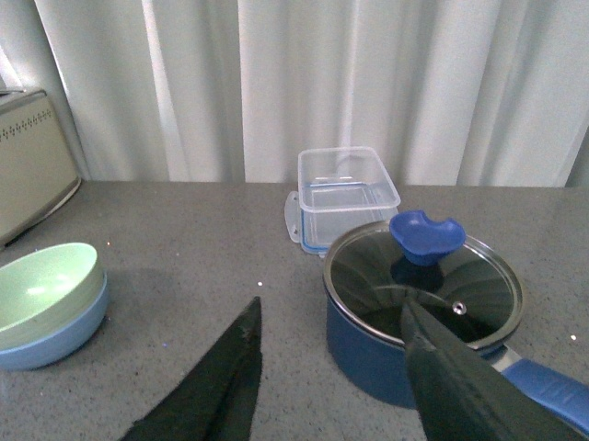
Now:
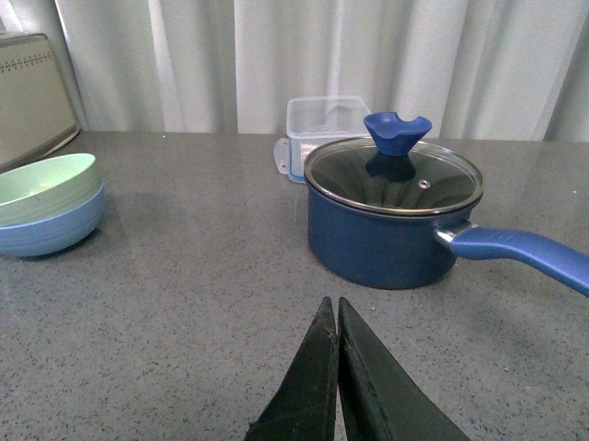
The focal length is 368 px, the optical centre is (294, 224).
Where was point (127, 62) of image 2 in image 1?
[129, 112]
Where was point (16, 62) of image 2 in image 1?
[17, 125]
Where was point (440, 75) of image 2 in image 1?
[458, 124]
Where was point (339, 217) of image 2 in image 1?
[364, 342]
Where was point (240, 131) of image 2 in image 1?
[248, 180]
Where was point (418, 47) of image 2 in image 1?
[435, 96]
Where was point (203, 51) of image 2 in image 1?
[209, 102]
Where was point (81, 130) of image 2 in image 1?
[83, 180]
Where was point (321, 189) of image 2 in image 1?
[344, 310]
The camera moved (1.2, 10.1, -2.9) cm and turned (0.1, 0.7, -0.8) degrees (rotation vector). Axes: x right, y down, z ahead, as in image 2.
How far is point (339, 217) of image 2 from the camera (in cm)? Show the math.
In image 1: (364, 342)
Lens distortion: small
With the camera's turn undone = (364, 342) rotated by (-0.1, -0.7, 0.8) degrees = (358, 343)
Disparity in y = 343 - 217 = 126 px
Pixels from centre = 343 - 224 = 119 px
Depth = (focal length × move down - pixels from centre × move ahead) / disparity = (368 × 10.1 - 119 × (-2.9)) / 126 = (3716.8 - (-345.1)) / 126 = 4061.9 / 126 = 32.2 cm
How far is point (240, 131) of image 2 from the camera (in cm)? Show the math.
In image 1: (248, 180)
Lens distortion: small
With the camera's turn undone = (248, 180) rotated by (-0.1, -0.7, 0.8) degrees = (244, 180)
Disparity in y = 180 - 131 = 49 px
Pixels from centre = 180 - 224 = -44 px
Depth = (focal length × move down - pixels from centre × move ahead) / disparity = (368 × 10.1 - (-44) × (-2.9)) / 49 = (3716.8 - 127.6) / 49 = 3589.2 / 49 = 73.2 cm
